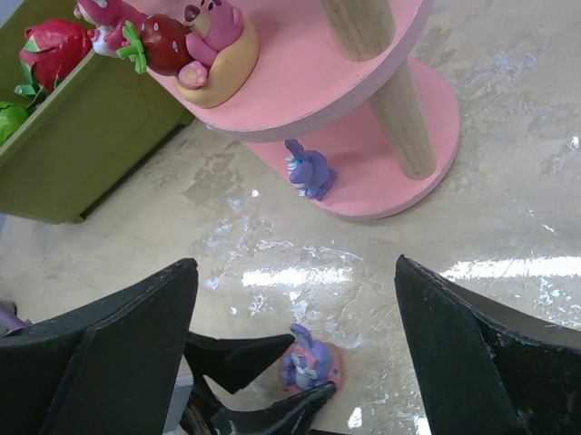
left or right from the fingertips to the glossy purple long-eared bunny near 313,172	right
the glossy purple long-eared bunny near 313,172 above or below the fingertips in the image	above
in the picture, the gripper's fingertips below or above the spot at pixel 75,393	above
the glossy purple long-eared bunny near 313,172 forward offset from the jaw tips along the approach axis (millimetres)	148
